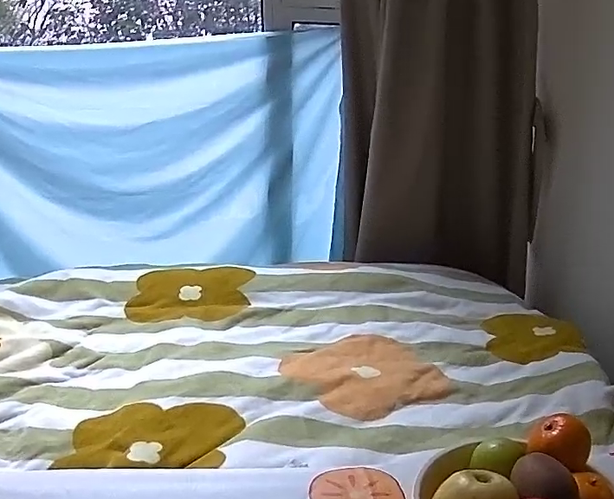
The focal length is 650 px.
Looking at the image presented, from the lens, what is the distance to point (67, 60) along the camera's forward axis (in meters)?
1.610

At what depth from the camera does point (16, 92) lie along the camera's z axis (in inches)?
62.91

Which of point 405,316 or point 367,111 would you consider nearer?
point 405,316

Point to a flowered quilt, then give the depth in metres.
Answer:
(126, 365), 1.102 metres

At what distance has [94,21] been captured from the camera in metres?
1.613

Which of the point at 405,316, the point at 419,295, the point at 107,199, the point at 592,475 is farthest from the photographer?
the point at 107,199

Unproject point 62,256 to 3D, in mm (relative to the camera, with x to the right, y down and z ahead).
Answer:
(-677, 4, 1725)

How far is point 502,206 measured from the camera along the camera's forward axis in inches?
68.13

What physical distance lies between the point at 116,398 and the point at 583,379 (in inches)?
31.71

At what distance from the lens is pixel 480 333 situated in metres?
1.283

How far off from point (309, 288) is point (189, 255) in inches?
20.39

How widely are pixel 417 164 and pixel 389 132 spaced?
112mm

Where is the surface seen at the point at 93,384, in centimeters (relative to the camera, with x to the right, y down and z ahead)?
(-36.3, 22.3, 103.7)

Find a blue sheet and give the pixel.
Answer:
[109,157]

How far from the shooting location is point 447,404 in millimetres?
1019

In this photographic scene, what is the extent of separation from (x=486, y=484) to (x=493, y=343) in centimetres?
83.6

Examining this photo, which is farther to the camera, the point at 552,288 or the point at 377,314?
the point at 552,288

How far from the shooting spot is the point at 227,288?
1397mm

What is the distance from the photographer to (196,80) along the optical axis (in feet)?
5.563
